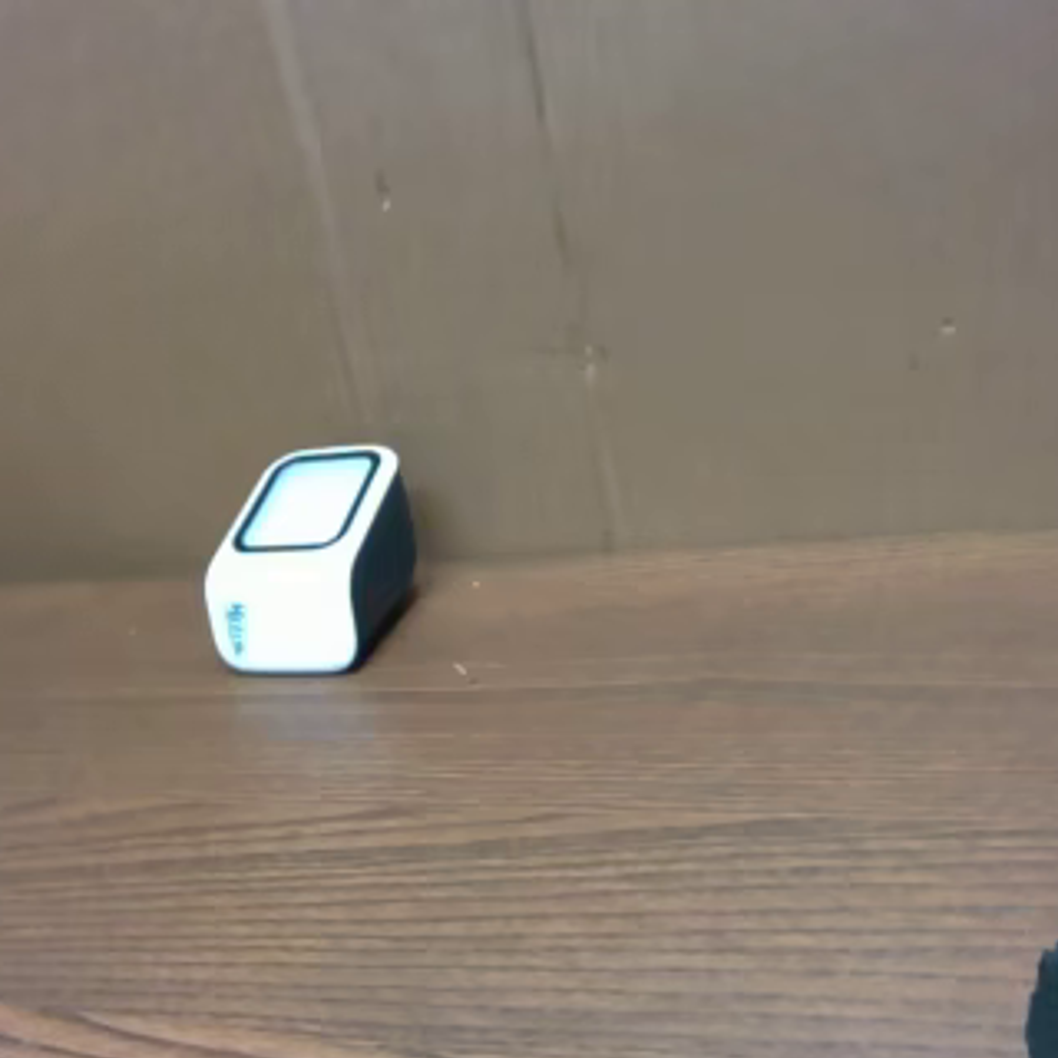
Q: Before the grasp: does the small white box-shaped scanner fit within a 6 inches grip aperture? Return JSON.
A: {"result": true}
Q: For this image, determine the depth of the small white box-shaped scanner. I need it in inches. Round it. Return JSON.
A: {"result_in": 22}
